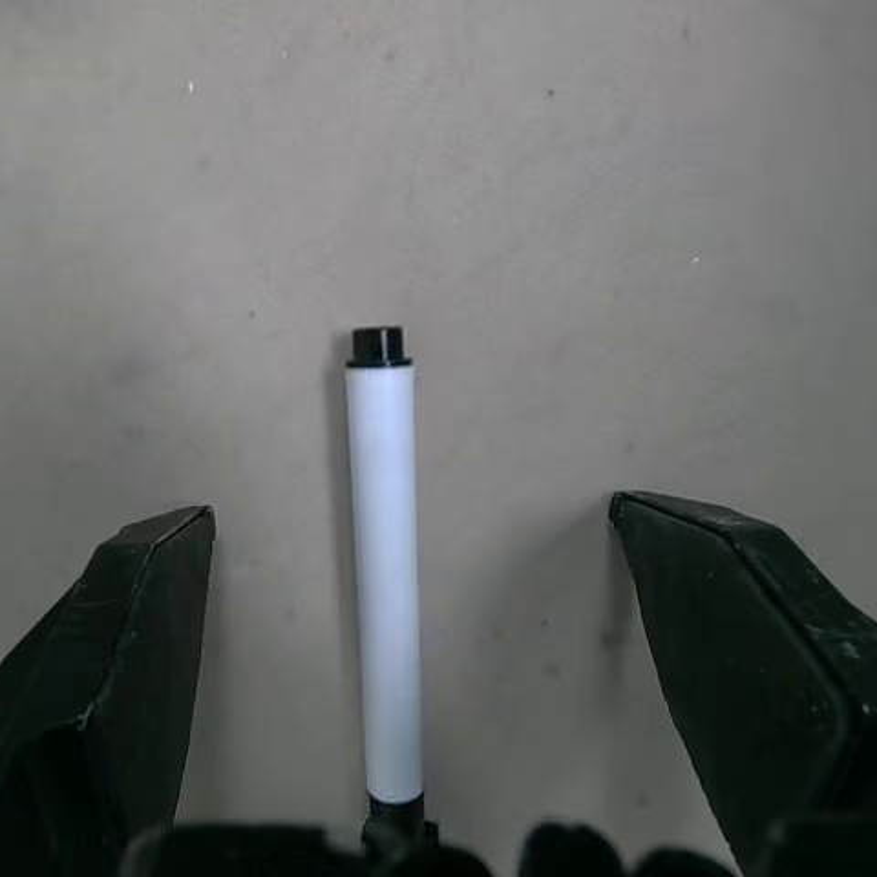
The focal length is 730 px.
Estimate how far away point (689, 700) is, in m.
0.084
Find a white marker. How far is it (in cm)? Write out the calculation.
Pixel: (388, 567)
Edge pixels: (378, 327), (400, 836)
Span in the image = √((400 - 378)² + (836 - 327)²) = 509 px
Real span ≈ 8.0 cm
Distance = focal length × real span / span in the image = 730 × 8.0 / 509 = 11.5 cm
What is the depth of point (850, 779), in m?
0.061
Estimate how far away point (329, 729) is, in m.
0.121
